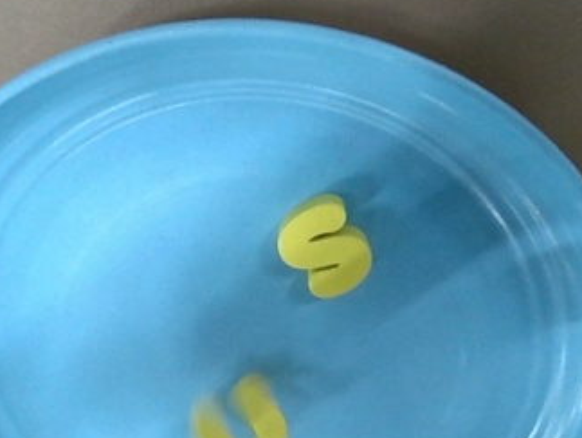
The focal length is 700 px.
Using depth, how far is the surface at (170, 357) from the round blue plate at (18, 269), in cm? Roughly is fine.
approximately 5 cm
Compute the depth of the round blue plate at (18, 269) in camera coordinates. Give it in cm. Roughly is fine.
approximately 18 cm
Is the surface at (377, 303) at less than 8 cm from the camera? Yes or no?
no
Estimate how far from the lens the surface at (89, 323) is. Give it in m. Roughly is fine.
approximately 0.19 m
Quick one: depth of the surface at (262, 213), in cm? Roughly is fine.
approximately 17 cm
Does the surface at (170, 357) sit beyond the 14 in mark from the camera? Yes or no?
no
